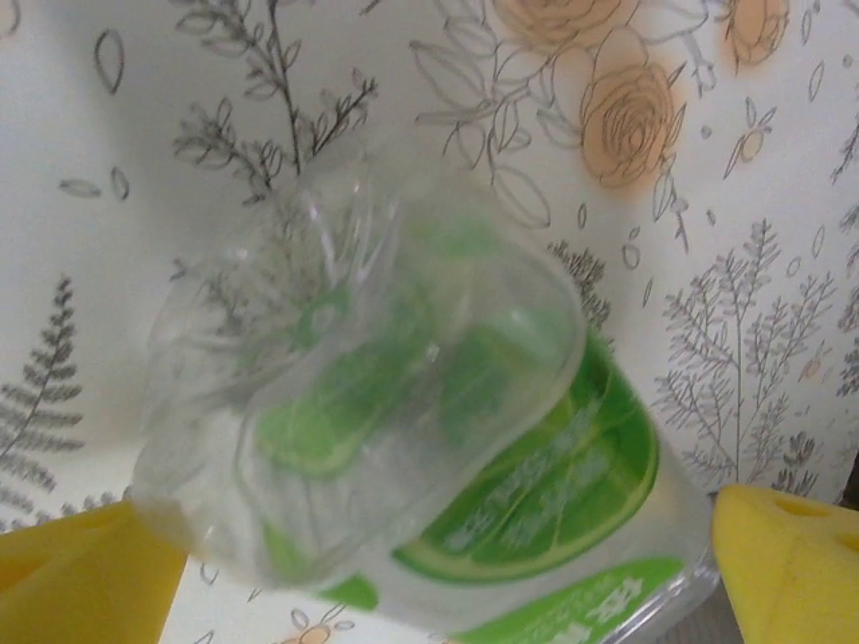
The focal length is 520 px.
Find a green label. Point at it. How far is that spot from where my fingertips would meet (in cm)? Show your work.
Where the fingertips would meet: at (444, 514), depth ≈ 9.4 cm
Green label: at (571, 482), depth ≈ 7.1 cm
Forward = object depth - fingertip depth = 7.1 - 9.4 = -2.3 cm
Right of the fingertips ≈ 1.7 cm
Down from the fingertips ≈ -1.3 cm
Straight-line distance = √(forward² + right² + down²) = √((-2.3)² + 1.7² + (-1.3)²) = 3.1 cm
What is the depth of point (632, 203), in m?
0.13
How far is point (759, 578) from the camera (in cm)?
8.0
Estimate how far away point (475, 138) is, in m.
0.10
